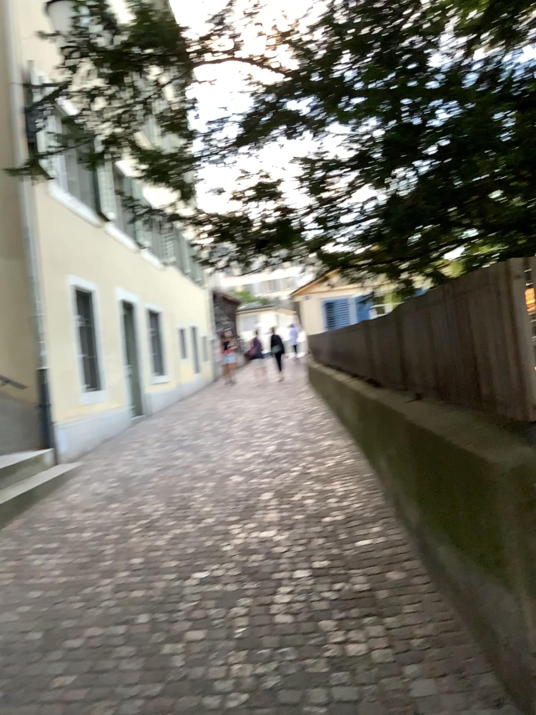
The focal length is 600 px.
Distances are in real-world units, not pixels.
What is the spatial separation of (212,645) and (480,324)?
190 centimetres

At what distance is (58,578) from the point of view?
3633 millimetres

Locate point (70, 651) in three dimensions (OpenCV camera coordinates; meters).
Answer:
(-0.92, 1.40, 2.78)

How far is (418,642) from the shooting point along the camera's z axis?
8.63 feet

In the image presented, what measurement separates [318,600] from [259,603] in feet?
1.01

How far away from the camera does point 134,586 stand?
3.45m

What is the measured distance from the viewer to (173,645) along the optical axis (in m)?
2.79

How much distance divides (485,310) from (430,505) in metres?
1.00

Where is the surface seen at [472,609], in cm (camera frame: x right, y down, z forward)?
(82, 104, 239)

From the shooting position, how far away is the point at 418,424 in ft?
9.87

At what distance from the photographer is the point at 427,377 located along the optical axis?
3.22 m

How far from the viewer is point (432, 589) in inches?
118

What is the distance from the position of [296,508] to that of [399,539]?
1.12 meters

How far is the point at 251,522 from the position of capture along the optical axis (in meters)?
4.43

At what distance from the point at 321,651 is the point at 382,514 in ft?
5.54

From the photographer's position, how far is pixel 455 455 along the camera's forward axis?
247cm

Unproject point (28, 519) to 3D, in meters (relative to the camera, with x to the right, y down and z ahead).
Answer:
(-1.87, 1.33, 4.69)
